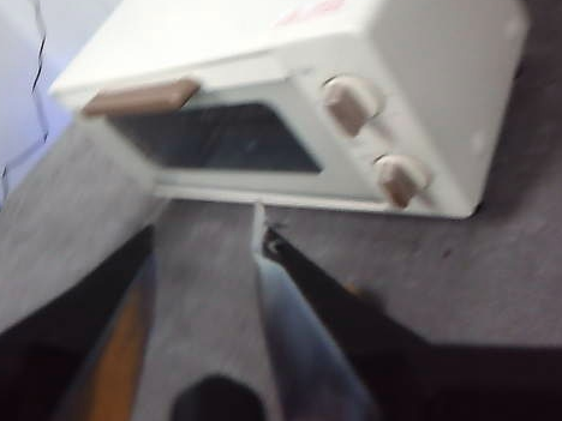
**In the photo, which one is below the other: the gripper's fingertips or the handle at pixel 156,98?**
the gripper's fingertips

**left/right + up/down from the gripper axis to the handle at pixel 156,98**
left: 38 millimeters, down: 47 millimeters

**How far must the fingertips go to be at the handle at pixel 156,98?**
271 millimeters

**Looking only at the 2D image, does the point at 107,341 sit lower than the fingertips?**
yes

